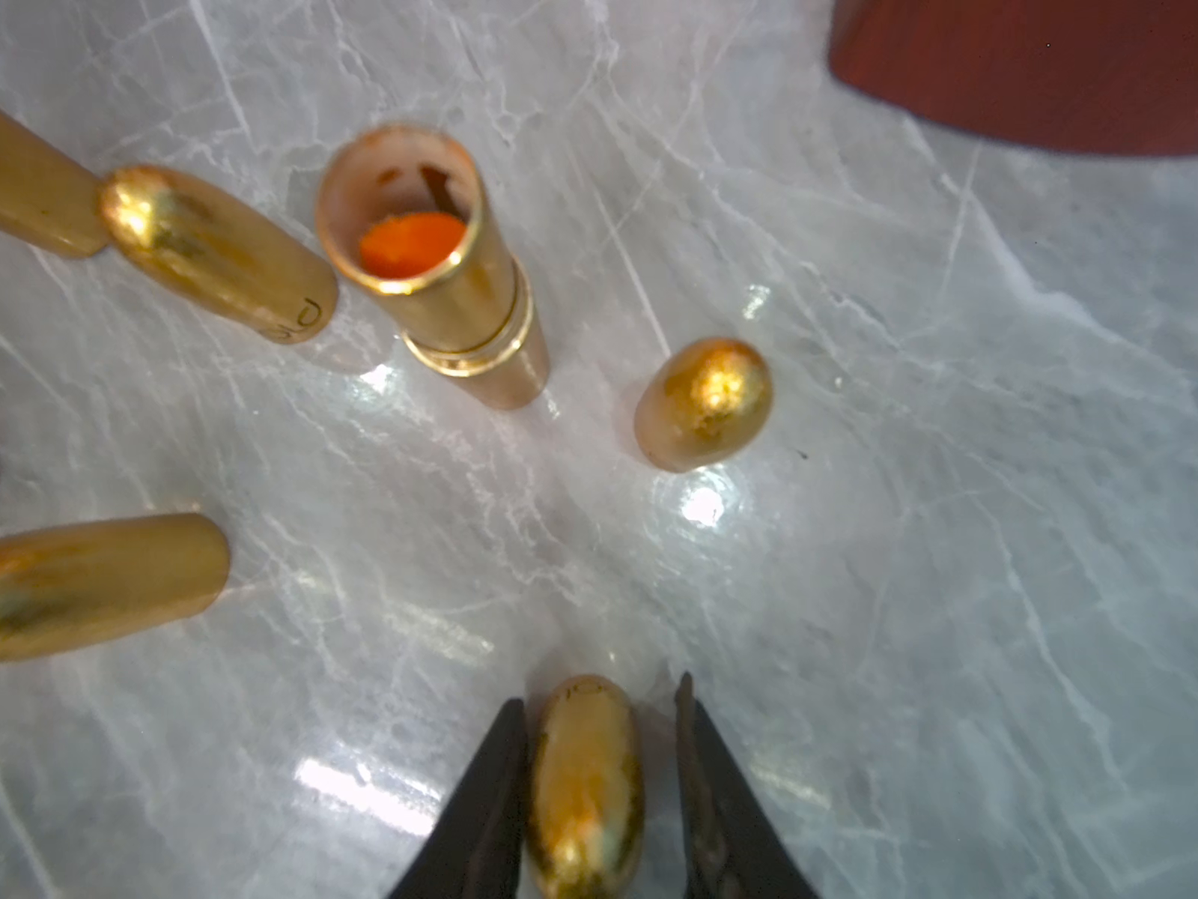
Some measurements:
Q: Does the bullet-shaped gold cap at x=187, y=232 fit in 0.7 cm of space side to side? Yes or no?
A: no
